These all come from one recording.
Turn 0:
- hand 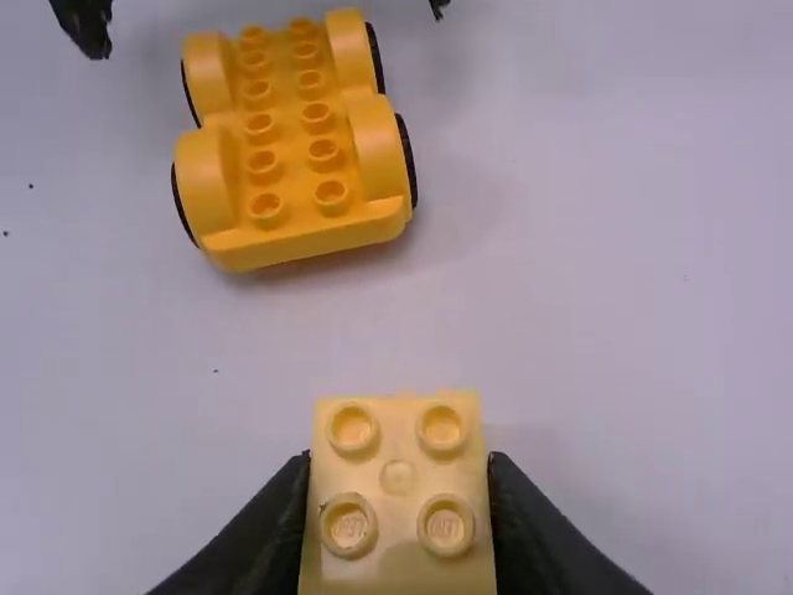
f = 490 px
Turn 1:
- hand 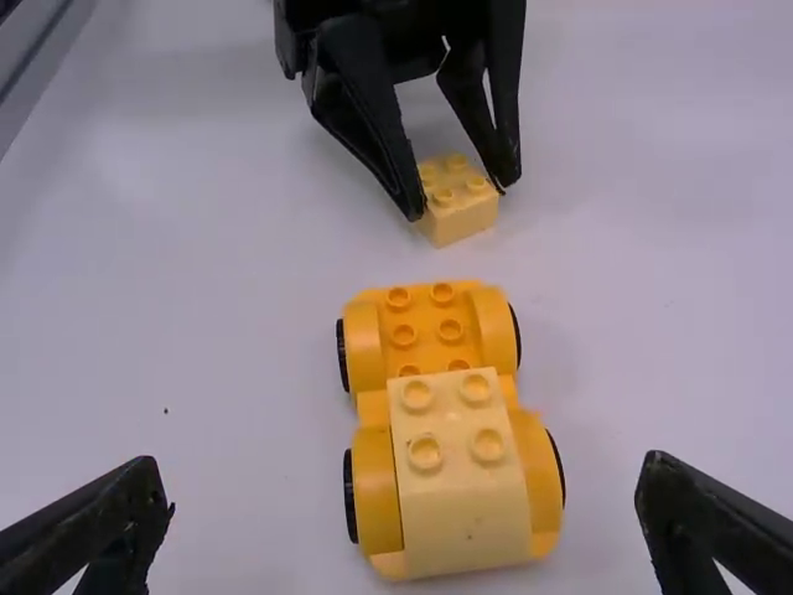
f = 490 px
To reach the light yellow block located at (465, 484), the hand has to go right.
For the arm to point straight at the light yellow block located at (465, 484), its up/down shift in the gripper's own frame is 0.020 m down.
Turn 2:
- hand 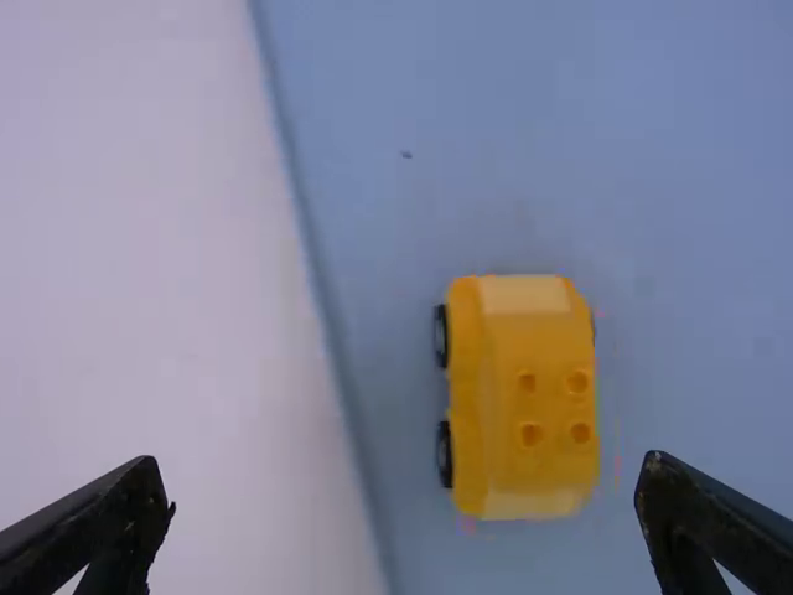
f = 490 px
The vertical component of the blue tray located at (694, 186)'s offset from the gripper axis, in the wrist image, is 0.022 m up.
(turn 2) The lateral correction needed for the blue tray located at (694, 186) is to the right.
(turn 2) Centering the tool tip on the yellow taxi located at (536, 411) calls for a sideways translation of 0.045 m to the right.
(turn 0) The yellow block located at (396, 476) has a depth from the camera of 0.086 m.
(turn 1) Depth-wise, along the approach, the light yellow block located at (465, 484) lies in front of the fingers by 0.018 m.
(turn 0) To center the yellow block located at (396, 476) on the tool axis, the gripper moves 0.001 m to the left and 0.007 m up.
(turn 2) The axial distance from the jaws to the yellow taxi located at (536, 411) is 0.059 m.
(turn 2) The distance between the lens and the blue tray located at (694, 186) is 0.234 m.
